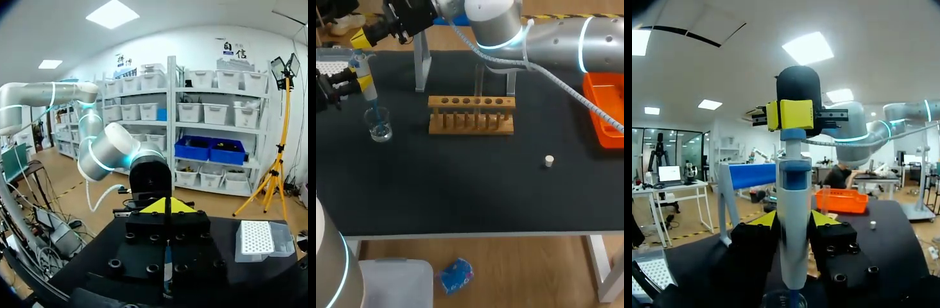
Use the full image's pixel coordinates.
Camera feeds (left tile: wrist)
Input: Seen from the camera, which is farther off, pixel (239,174) or the white tip box near (259,239)? Reply in plain English.
Output: Pixel (239,174) is the farther one.
Input: For the log: distance between the white tip box near (259,239) and pixel (268,233)? Reply in plain English.
Output: Approximately 4.0 centimetres.
Input: Give the depth of pixel (245,94) relative to the camera. Reply in plain English.
Output: About 108.4 centimetres from the camera.
Input: Next: depth of pixel (77,235) minus depth of pixel (268,233). Reply in plain English.
Output: It's 71.4 centimetres farther away.
Input: Estimate the distance between the camera and pixel (107,196). Reply in plain English.
Output: 179.1 centimetres or so.
Input: What's the camera's distance to pixel (85,111)? Reply in plain English.
Output: Roughly 48.9 centimetres from the viewpoint.
Input: Estimate how far pixel (245,94) lies from pixel (77,235) in the physical scene. Reply in plain English.
Output: I get 218.9 centimetres.
Input: From where this photo was taken, how far away is pixel (192,108)? Reply in plain English.
Output: 146.5 centimetres, roughly.
